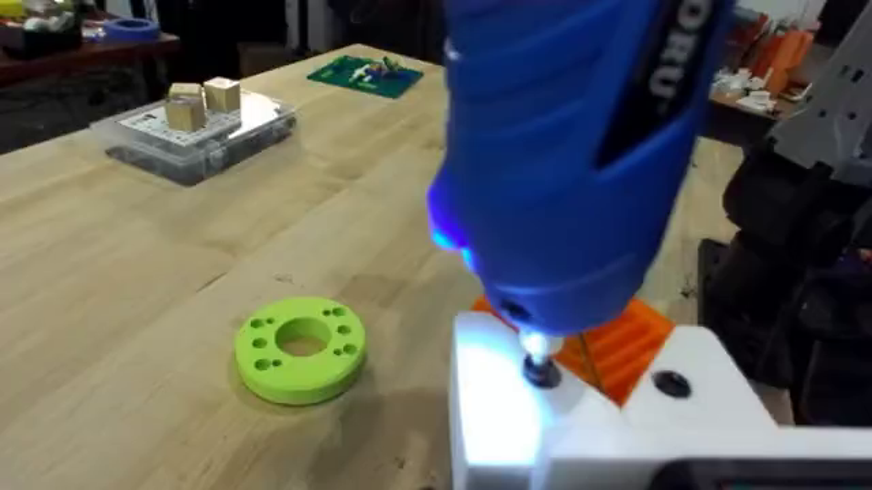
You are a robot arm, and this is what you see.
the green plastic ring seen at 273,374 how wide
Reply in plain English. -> It measures about 85 mm.
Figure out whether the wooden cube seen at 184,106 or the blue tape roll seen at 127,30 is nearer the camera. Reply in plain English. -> That would be the wooden cube.
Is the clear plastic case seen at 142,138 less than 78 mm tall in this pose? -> yes
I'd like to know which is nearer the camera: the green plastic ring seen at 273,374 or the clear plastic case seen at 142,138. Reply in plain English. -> The green plastic ring is closer to the camera.
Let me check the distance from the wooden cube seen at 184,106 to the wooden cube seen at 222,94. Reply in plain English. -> About 65 mm, straight-line.
